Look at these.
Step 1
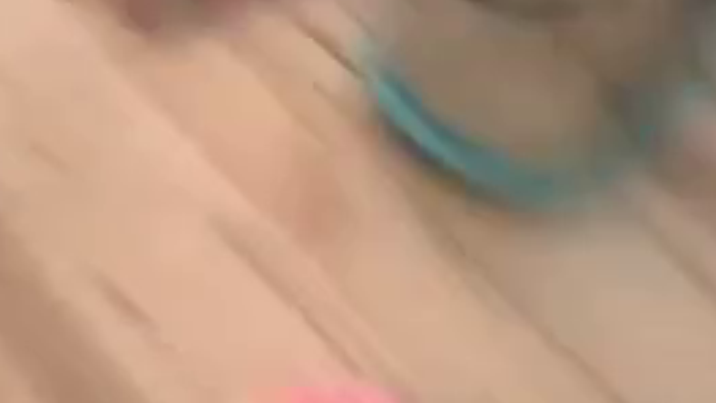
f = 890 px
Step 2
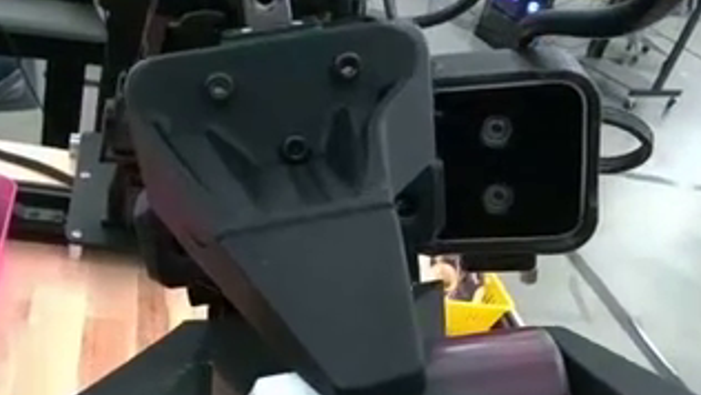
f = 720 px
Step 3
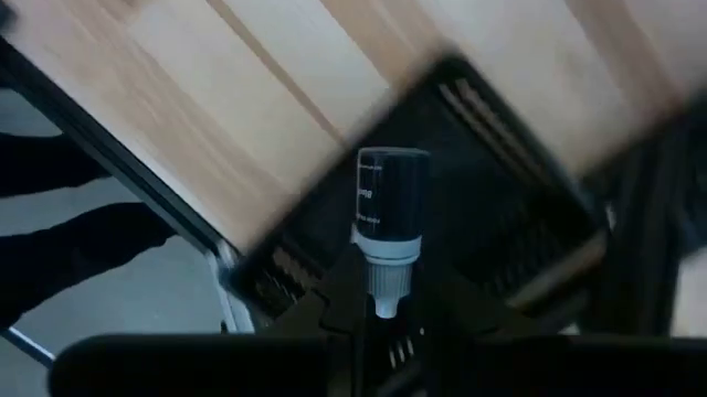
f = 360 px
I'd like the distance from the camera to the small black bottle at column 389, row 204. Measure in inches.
Somewhere near 3.6 inches.
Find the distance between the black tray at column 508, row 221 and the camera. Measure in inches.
The black tray at column 508, row 221 sits about 8.0 inches away.
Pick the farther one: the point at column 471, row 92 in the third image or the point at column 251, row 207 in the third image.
the point at column 251, row 207 in the third image
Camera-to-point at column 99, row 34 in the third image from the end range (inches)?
Roughly 17.5 inches.
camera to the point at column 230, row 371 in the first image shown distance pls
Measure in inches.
Looks like 14.6 inches.
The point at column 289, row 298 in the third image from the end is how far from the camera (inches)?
I'd say 15.3 inches.
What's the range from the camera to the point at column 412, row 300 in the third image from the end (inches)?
The depth is 15.3 inches.
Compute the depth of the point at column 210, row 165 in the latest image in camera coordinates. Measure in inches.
Its depth is about 8.5 inches.
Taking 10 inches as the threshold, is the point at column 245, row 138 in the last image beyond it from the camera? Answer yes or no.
No.
